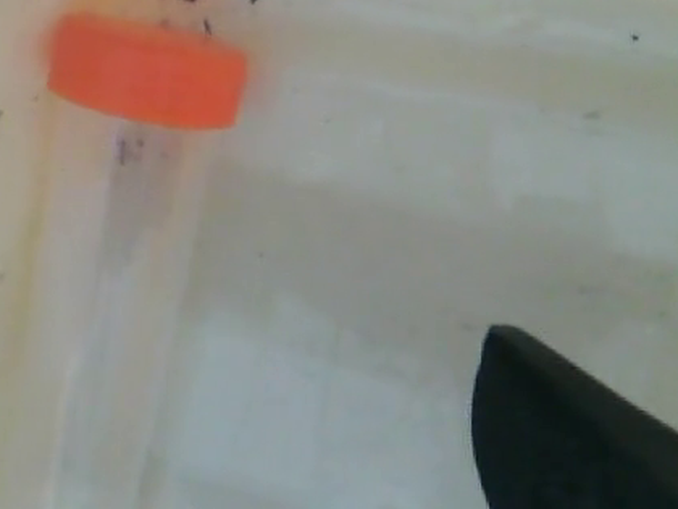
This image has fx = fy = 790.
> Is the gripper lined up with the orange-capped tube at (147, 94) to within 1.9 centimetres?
No.
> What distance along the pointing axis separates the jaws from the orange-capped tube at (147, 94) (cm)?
2.9
